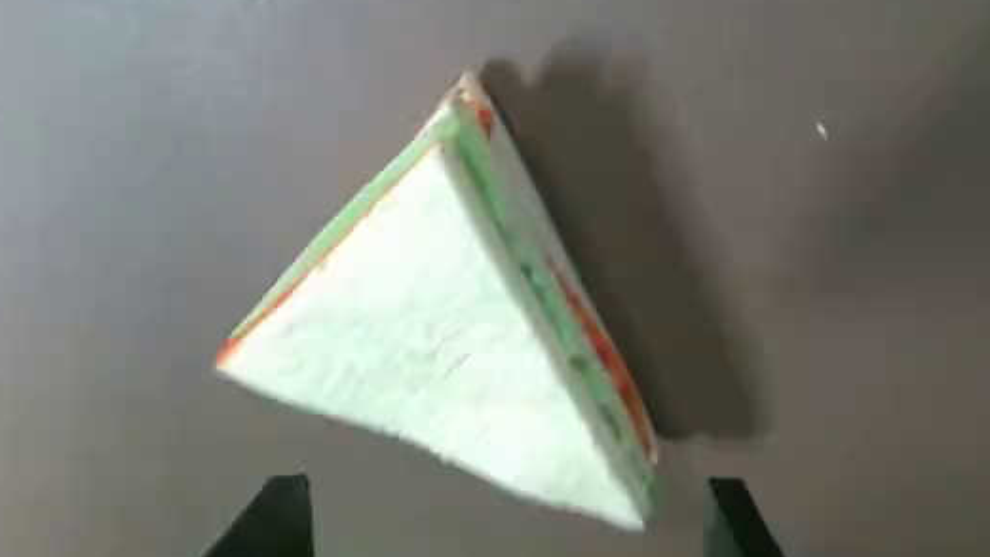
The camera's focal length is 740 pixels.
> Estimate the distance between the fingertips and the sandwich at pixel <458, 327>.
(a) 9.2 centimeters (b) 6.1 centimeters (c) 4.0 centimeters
b
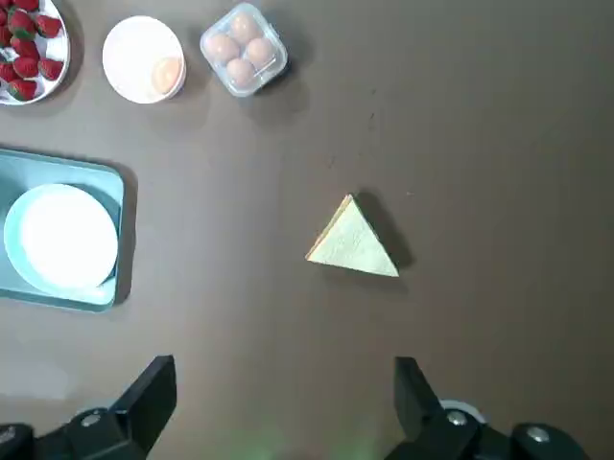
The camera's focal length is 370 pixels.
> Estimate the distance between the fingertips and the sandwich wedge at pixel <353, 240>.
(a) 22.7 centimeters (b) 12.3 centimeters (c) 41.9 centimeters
c
